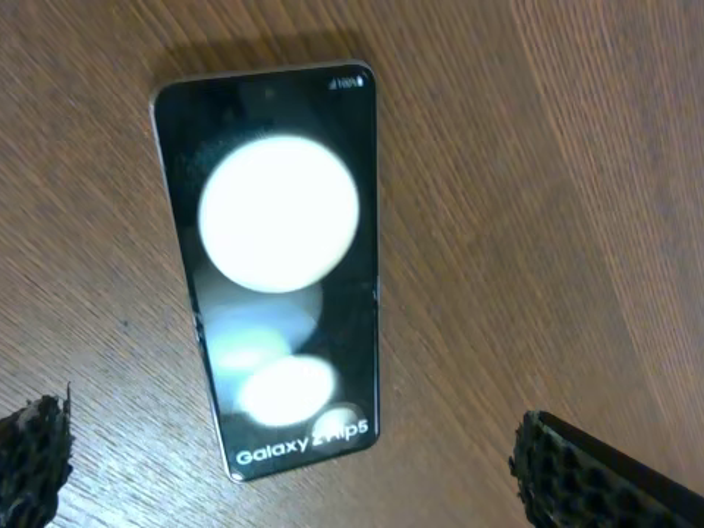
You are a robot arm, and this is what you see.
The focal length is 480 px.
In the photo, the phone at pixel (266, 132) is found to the left of the gripper.
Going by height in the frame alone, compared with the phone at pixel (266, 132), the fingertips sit lower.
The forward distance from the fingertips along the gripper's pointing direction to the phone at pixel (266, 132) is 8.4 cm.
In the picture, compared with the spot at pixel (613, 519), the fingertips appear higher.
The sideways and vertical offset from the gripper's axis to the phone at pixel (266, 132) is 1.0 cm to the left and 4.3 cm up.
